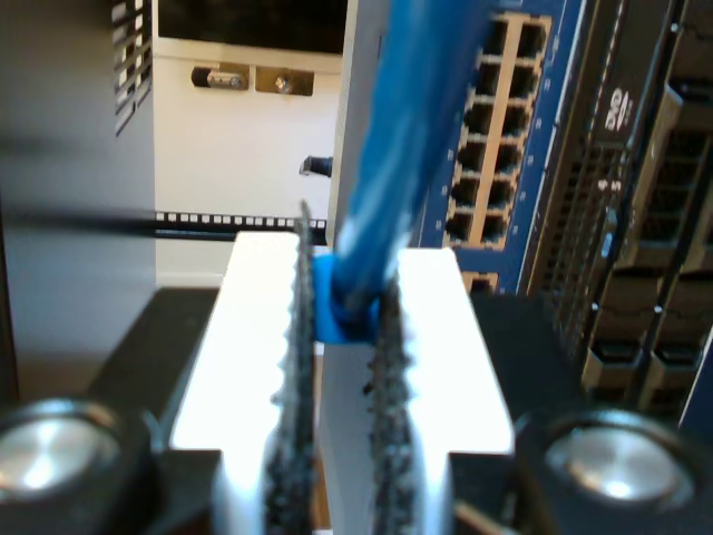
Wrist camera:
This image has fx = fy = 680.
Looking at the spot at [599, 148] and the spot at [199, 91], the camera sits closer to the spot at [599, 148].
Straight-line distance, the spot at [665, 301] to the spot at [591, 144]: 0.08 meters.
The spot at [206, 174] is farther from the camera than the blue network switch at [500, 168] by 2.61 meters.
